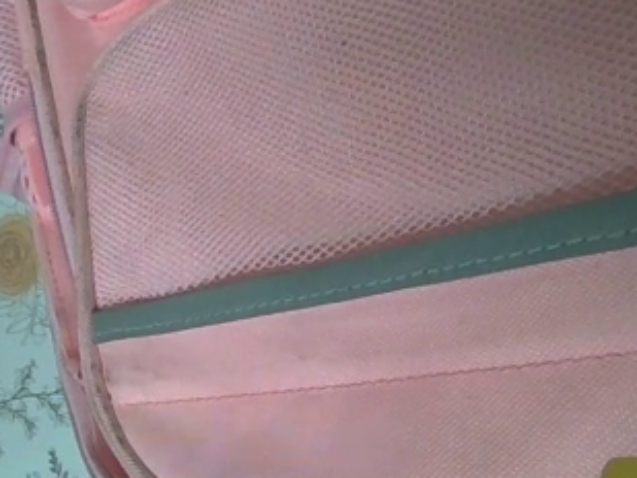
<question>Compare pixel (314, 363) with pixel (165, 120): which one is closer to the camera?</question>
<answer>pixel (314, 363)</answer>
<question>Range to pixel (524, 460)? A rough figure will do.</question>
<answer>around 15 cm</answer>
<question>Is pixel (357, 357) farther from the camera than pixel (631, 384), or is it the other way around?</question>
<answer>pixel (357, 357)</answer>
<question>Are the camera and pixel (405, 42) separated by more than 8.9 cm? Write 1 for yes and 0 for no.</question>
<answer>1</answer>
